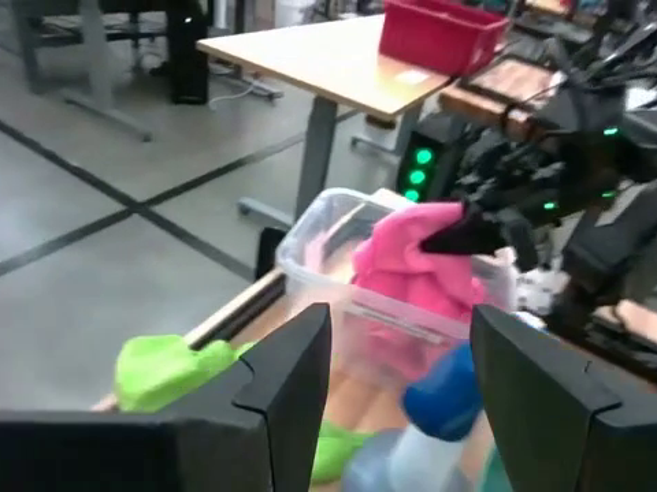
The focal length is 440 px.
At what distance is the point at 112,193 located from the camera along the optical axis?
2.250m

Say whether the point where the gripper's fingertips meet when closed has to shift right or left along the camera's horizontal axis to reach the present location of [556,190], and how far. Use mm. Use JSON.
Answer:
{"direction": "right", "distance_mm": 206}

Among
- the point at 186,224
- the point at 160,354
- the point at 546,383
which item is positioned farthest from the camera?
the point at 186,224

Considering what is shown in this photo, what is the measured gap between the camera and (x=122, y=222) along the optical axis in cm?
208.9

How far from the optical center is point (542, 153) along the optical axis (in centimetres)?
41.1

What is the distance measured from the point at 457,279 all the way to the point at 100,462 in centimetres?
49.1

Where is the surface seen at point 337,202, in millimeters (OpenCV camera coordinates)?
(13, -57, 585)

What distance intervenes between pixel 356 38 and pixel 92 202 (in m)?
1.458

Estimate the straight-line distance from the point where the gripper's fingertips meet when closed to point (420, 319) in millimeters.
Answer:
329

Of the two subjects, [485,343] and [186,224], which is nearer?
[485,343]

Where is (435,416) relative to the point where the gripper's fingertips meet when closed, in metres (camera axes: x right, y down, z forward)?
(0.035, 0.065, 0.109)

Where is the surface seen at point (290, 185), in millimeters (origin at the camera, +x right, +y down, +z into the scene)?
(-213, -355, 2621)

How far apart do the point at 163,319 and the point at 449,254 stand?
1.417 metres

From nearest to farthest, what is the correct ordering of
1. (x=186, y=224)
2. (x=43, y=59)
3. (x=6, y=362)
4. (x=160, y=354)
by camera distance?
(x=160, y=354)
(x=6, y=362)
(x=186, y=224)
(x=43, y=59)

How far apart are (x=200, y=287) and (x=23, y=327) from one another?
0.584 m

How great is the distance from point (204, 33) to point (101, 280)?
82.21 inches

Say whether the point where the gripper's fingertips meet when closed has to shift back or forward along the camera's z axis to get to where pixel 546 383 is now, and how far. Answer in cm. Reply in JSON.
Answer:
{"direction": "back", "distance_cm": 4.0}

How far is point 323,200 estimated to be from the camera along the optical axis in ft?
1.828

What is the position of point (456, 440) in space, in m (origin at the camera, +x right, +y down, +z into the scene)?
(0.072, 0.110, 0.242)

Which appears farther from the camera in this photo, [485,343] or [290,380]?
[485,343]

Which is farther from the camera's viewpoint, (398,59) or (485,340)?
(398,59)

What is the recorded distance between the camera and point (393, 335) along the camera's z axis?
45.9 cm

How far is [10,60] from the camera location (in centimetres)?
330.1

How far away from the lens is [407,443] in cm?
26.6

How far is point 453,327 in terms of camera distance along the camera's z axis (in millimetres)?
416

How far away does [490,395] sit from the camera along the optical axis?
9.1cm

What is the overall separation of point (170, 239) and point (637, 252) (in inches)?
73.59
